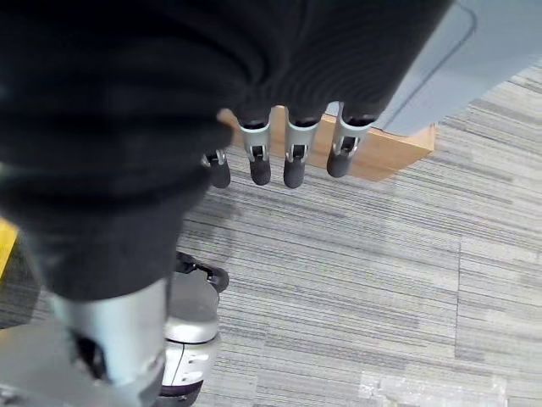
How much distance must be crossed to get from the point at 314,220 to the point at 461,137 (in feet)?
1.792

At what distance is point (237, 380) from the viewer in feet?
1.852

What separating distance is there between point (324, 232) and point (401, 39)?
0.622 metres

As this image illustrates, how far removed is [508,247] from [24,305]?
1169mm

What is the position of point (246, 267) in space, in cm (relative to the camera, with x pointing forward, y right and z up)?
(61.8, -2.6, -11.8)

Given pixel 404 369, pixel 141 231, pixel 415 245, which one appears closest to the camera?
pixel 141 231

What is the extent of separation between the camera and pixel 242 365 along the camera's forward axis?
0.572 metres

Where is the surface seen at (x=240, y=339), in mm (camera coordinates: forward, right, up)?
(582, -39, -267)

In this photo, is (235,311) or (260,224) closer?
(235,311)

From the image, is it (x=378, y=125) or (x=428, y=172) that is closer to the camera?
(x=378, y=125)

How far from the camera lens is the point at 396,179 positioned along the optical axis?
0.736 meters

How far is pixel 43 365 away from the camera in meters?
0.135

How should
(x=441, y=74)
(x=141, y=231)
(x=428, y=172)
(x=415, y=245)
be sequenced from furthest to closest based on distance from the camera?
(x=428, y=172) > (x=415, y=245) > (x=441, y=74) > (x=141, y=231)

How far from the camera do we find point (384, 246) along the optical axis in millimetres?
688

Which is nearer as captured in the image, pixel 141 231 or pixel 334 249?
pixel 141 231

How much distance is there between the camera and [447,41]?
1.052 ft

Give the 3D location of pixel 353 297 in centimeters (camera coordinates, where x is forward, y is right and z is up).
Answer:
(64.6, 23.0, -19.4)

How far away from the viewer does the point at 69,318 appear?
7.4 cm

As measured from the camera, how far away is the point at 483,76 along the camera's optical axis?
0.359 meters

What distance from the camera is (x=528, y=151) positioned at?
0.839 meters

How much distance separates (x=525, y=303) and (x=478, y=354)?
21.2 cm

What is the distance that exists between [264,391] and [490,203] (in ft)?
2.623

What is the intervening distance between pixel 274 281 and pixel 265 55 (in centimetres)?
59.0
